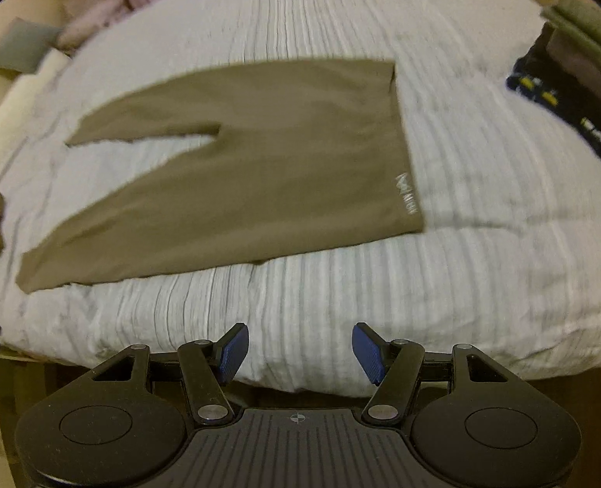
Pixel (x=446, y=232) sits 28.0 cm from the camera.
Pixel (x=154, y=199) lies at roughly 37.5 cm from the camera.
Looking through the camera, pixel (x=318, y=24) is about 46.8 cm away.
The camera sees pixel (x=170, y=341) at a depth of 30.3 cm.
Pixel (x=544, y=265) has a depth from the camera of 24.1 cm.
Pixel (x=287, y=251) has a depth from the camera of 30.6 cm.
